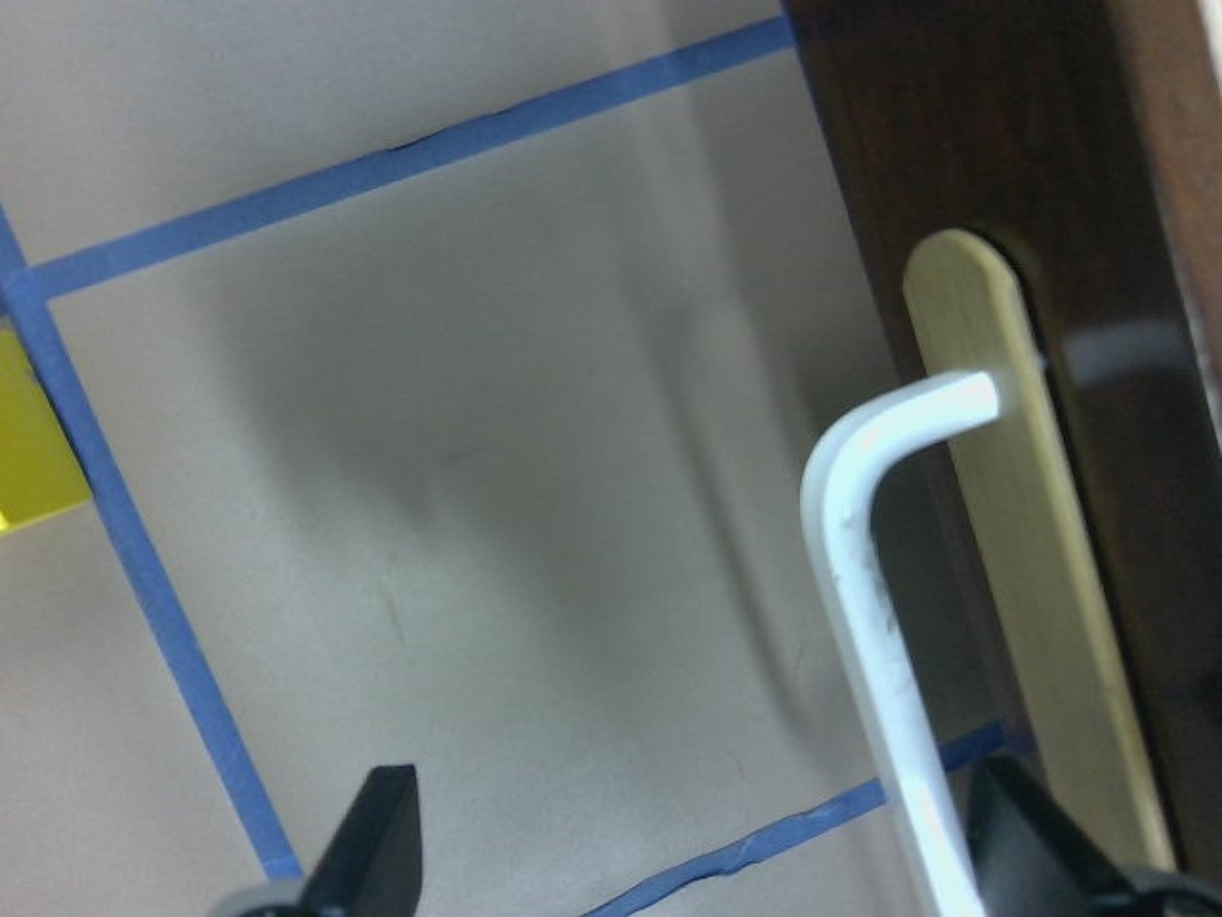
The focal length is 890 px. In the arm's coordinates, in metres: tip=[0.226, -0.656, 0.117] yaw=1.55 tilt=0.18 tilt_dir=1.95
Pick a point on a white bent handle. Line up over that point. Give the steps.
White bent handle: at (936, 409)
Where the gripper would land: (596, 631)
Error right in the image ≈ 0.048 m
Error up in the image ≈ 0.066 m
Image right, in the arm's axes = (cos(yaw), sin(yaw)) = (cos(1.55), sin(1.55)) = (0.021, 1.000)
Image up, in the arm's axes = (-sin(yaw), cos(yaw)) = (-1.000, 0.021)
Move = error right · image right + error up · image up = 0.048 · (0.021, 1.000) + 0.066 · (-1.000, 0.021) = (-0.065, 0.049) m
Target = tip + move = (0.226, -0.656) + (-0.065, 0.049) = (0.161, -0.607) m
Distance to move = √((-0.065)² + 0.049²) = 0.081 m
Lined up before the move (within 0.02 m)? 0.081 ≥ 0.02, so no
